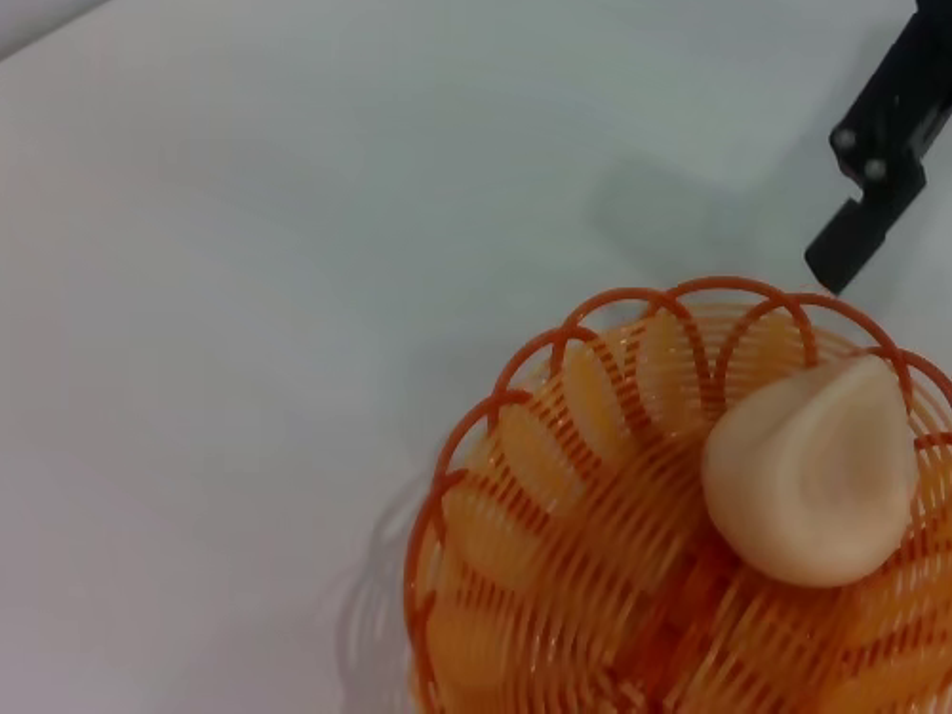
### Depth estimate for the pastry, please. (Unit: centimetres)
28.4 centimetres

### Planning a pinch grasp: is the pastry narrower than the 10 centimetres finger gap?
yes

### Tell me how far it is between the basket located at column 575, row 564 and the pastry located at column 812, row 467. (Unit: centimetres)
6.6 centimetres

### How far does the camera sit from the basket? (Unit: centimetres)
30.0 centimetres

